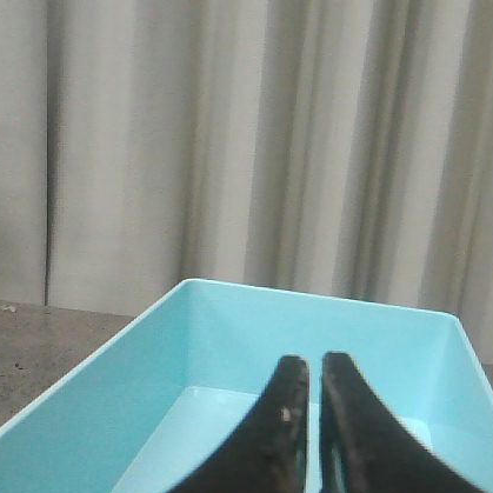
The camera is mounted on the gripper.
(1) Left or right of the claw is the blue box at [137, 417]?
Solution: left
(2) How far ahead, along the approach direction, is the blue box from the gripper fingers?
Solution: 24.0 centimeters
